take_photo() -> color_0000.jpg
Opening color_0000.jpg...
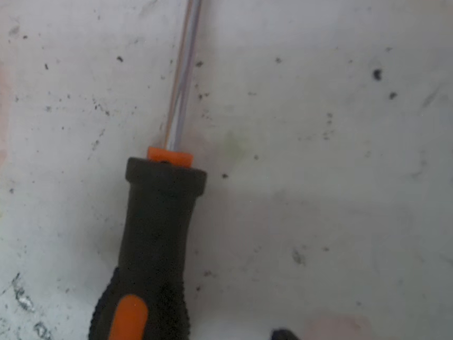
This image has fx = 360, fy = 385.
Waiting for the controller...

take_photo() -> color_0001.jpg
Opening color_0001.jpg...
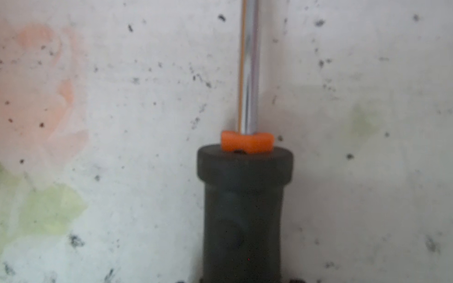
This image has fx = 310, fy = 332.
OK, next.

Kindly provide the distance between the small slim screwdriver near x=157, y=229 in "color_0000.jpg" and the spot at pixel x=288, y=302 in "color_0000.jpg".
Around 5.2 cm.

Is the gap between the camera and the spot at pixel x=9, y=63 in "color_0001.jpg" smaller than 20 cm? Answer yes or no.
Yes.

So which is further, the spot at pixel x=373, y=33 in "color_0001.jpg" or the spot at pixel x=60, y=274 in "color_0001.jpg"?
The spot at pixel x=60, y=274 in "color_0001.jpg".

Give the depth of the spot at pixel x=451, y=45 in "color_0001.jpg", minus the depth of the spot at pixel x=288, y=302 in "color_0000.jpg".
-5.1 cm.

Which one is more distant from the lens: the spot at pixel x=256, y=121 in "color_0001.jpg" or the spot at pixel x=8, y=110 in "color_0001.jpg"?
The spot at pixel x=8, y=110 in "color_0001.jpg".

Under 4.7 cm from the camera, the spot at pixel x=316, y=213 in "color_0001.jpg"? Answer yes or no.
No.

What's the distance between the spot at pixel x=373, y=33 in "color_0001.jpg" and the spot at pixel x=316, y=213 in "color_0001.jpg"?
Around 5.2 cm.

